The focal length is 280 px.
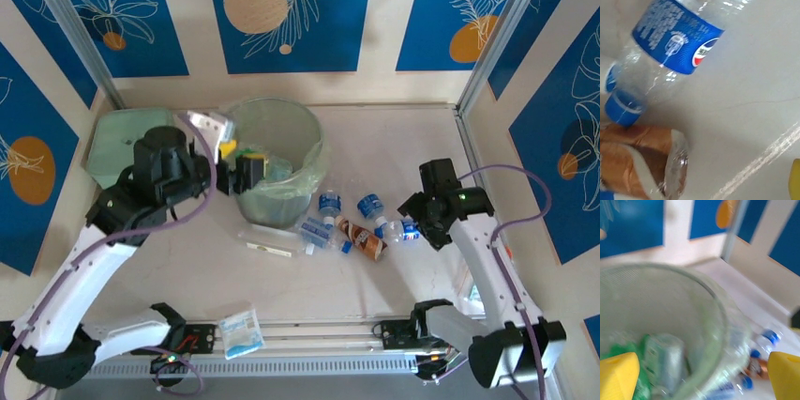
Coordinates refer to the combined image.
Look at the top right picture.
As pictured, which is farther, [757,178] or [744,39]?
[757,178]

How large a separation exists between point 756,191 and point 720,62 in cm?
12.4

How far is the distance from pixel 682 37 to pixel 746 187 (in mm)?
159

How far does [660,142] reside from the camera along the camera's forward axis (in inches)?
8.46

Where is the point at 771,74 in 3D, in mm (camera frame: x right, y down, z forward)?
(59, -21, 233)

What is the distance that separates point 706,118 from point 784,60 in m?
0.083

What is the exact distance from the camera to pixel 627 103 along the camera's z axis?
8.60 inches

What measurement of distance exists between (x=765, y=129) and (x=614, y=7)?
171mm

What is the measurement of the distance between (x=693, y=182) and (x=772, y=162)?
0.076m

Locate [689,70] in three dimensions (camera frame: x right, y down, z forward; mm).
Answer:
(-7, -21, 198)

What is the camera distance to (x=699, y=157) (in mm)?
265

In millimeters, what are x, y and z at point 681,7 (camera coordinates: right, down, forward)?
(-12, -59, 171)

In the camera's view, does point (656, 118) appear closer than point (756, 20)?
No

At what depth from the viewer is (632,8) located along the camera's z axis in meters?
0.233

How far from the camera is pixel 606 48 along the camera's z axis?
0.811 feet

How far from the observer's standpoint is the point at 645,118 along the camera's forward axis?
10.28 inches

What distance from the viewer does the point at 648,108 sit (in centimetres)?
25.8

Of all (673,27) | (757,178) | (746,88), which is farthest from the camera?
(757,178)

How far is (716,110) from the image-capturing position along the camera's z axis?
249 millimetres

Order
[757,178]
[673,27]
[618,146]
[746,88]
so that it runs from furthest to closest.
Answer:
[757,178] → [746,88] → [618,146] → [673,27]

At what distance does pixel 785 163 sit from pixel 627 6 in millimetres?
196

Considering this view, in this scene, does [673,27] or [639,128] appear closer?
[673,27]

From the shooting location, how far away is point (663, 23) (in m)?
0.176
